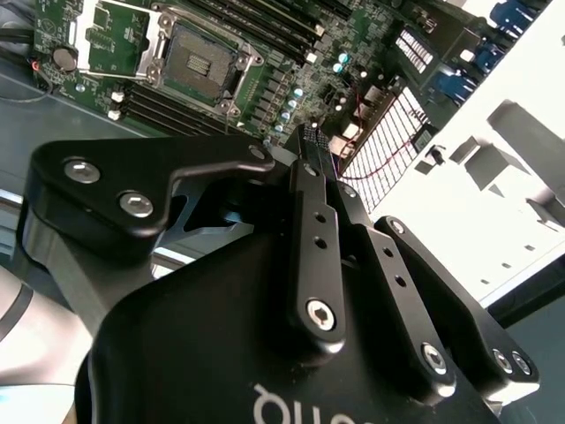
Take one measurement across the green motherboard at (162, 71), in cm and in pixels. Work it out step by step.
True size ≈ 31.7 cm
Opposite edges: (44, 71), (380, 71)
Size in pixels = 380 - 44 = 336 px
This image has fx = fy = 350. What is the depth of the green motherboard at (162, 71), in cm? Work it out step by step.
Depth = focal length * true size / size in pixels = 350 * 31.7 / 336 = 33.0 cm
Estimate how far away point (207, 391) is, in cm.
5.5
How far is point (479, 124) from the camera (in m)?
0.19
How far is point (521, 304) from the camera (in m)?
1.76
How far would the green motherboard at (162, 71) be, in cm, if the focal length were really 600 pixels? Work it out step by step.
Depth = focal length * true size / size in pixels = 600 * 31.7 / 336 = 56.6 cm
